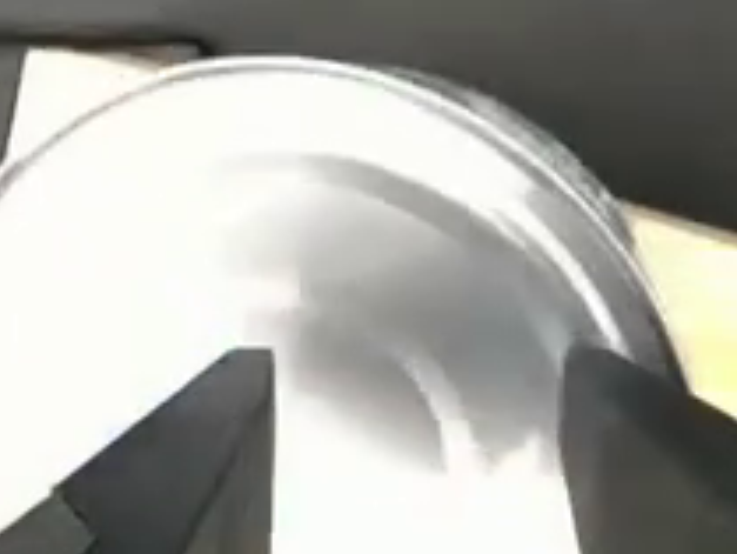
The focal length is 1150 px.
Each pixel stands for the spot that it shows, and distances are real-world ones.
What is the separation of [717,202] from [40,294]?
0.106 meters

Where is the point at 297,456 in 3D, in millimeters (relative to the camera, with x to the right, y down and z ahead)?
(-8, 19, 124)

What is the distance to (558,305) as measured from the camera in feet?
0.378

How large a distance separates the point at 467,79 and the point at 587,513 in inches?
3.94

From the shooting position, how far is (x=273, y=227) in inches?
4.71

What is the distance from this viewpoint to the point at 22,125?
14.7 cm

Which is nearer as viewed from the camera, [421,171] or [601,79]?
[421,171]

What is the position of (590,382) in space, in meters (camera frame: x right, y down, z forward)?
(0.019, 0.009, 0.099)

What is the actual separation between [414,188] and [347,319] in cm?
1.6

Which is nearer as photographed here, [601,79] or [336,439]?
[336,439]

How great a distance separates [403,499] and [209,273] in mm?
32

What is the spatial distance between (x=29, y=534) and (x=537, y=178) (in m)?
0.062

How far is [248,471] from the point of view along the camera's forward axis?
0.294 feet

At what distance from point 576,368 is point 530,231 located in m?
0.017

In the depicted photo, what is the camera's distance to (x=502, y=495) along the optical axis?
121mm

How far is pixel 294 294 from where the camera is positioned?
0.121 meters

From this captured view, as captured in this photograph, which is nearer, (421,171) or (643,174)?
(421,171)

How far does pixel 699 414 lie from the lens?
0.091 metres

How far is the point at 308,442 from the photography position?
12.4 centimetres

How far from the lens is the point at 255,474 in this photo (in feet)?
0.300

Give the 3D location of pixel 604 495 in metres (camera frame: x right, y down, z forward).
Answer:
(0.019, 0.018, 0.094)
